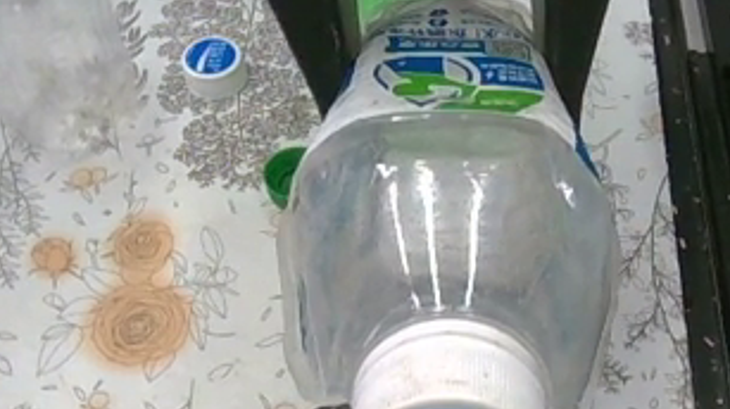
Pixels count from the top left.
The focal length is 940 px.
Query: What is the depth value of the bottle cap at [210, 63]?
A: 456 mm B: 677 mm
Result: A
Query: From this photo, how wide is the bottle cap at [210, 63]?
A: 30 mm B: 57 mm
Result: A
